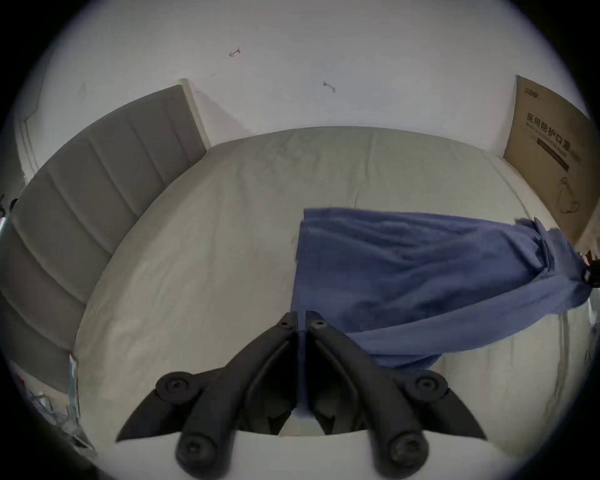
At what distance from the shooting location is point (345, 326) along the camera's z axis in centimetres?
15.8

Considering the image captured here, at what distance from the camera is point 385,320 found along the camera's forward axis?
0.155m

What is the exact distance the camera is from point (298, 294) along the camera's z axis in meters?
0.189

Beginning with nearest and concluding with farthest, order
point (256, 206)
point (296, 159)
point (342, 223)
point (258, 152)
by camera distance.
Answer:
point (342, 223)
point (256, 206)
point (296, 159)
point (258, 152)

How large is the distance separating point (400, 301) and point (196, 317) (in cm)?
24.0

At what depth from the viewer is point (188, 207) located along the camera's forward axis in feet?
1.170

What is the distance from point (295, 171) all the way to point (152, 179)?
497 mm

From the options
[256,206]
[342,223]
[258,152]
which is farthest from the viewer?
[258,152]

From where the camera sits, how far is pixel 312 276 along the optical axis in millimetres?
200

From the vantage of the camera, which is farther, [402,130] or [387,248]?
[402,130]

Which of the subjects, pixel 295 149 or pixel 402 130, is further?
pixel 402 130

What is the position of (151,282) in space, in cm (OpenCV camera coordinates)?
(-25.6, 7.2, 22.9)

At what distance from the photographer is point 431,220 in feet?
0.726

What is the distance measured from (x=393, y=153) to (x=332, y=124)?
0.340 metres

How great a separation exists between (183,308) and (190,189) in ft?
1.167

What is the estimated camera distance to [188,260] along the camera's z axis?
248mm

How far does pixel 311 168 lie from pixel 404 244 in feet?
0.844

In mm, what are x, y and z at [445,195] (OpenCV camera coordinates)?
(282, -87, 262)

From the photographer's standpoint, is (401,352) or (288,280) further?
(288,280)

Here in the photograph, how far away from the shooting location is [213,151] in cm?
64.2

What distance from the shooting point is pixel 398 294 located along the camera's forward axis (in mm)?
169

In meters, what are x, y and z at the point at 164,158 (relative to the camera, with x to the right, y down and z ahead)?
(-0.491, -0.296, 0.475)

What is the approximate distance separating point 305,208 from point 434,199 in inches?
9.44
